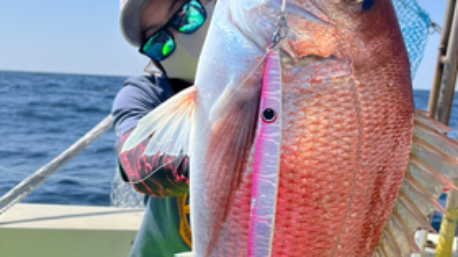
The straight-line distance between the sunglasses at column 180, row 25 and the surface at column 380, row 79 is 50 cm.
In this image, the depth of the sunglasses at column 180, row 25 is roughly 122 cm.
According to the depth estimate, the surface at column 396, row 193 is 83 cm from the camera.
